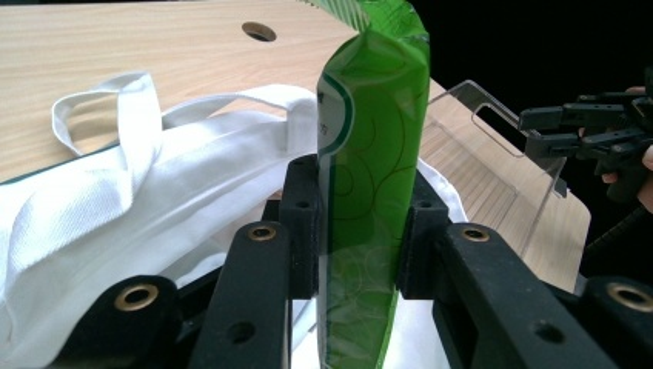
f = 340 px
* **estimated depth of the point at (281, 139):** 229 mm
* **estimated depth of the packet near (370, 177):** 78 mm
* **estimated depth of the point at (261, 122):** 221 mm
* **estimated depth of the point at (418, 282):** 88 mm
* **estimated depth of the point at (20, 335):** 128 mm
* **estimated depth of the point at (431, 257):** 85 mm
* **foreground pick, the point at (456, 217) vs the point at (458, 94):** The point at (456, 217)
